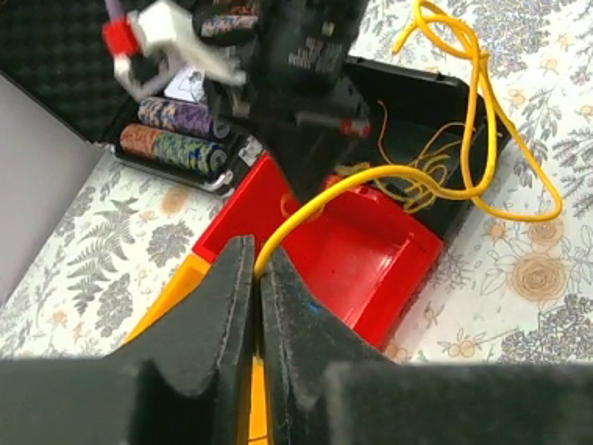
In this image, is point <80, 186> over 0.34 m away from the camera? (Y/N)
Y
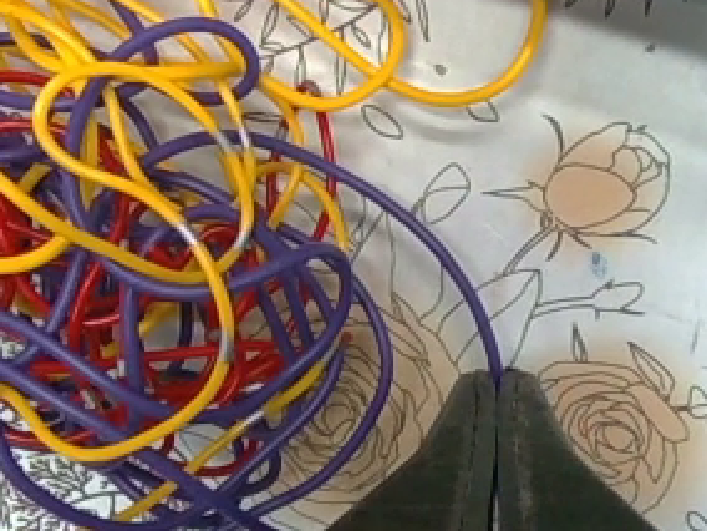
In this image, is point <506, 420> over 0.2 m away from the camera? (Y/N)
N
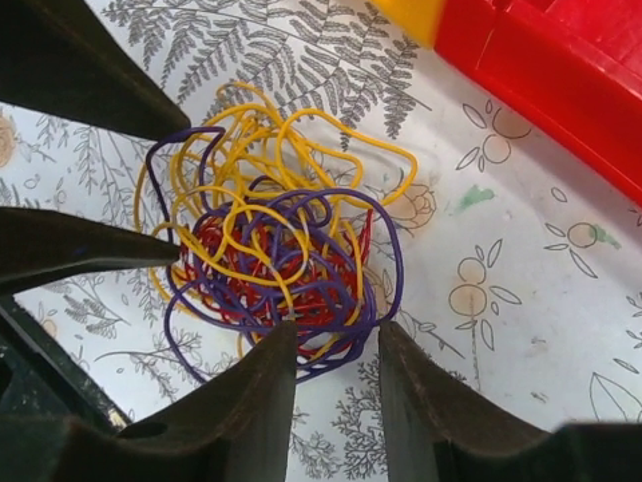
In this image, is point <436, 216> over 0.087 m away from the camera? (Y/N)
Y
